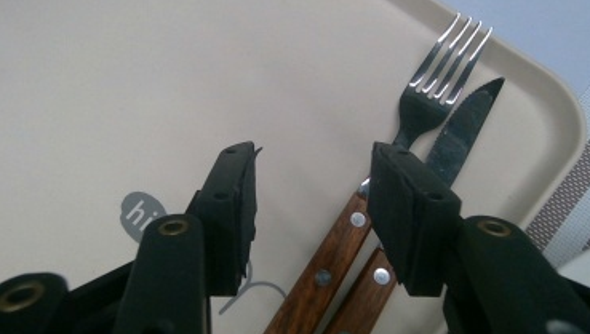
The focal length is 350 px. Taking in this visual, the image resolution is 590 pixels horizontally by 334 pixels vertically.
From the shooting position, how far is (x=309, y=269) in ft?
0.44

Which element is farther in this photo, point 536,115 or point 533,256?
point 536,115

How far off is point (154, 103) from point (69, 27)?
0.256ft

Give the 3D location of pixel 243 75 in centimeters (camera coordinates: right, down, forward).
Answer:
(-2.7, -4.7, 17.9)

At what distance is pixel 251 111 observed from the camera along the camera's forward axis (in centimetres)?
17.2

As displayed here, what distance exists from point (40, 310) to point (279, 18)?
17.9 cm

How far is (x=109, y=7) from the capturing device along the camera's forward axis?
0.20 m

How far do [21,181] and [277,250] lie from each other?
12.6 centimetres

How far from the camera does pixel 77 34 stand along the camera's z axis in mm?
193

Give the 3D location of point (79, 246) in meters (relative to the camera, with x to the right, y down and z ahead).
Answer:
(-0.094, 0.035, 0.148)

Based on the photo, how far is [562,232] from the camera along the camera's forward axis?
0.15 metres

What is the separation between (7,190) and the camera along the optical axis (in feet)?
0.52

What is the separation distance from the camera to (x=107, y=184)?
0.519ft

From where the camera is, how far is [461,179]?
156 millimetres

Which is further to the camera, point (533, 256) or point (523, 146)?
point (523, 146)

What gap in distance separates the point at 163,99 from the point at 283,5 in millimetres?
86

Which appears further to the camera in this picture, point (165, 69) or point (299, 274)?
point (165, 69)

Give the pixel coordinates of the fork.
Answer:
(426,98)
